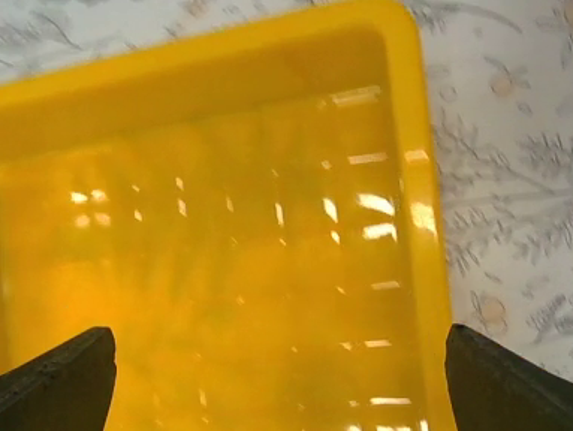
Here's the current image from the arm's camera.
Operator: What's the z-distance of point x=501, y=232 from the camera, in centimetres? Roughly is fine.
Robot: It's roughly 25 centimetres from the lens.
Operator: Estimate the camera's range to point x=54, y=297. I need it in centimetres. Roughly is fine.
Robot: I'd estimate 31 centimetres.
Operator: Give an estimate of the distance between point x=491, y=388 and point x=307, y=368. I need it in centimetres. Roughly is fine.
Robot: ~16 centimetres
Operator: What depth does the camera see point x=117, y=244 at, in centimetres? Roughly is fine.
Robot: Looks like 30 centimetres.
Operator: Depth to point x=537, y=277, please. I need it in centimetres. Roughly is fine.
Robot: About 25 centimetres from the camera.
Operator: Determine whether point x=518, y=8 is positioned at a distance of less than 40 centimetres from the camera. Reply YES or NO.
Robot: YES.
